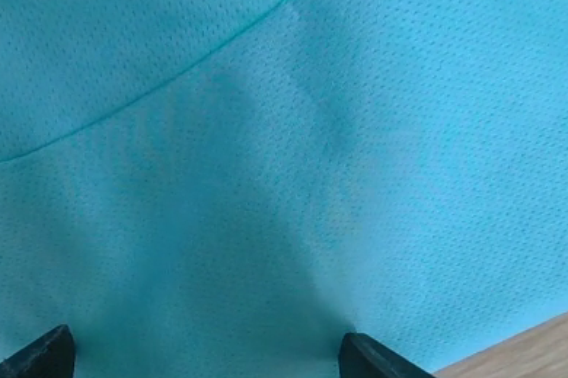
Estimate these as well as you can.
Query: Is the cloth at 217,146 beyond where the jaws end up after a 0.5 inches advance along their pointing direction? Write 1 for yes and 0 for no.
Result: 1
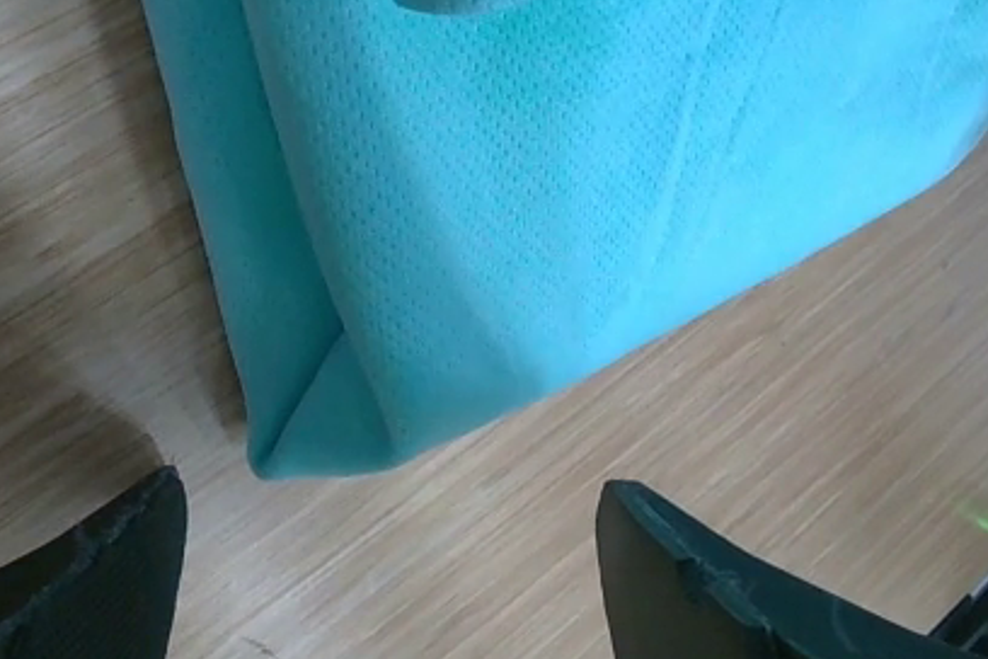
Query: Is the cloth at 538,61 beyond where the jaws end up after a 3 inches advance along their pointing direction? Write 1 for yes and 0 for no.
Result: 0
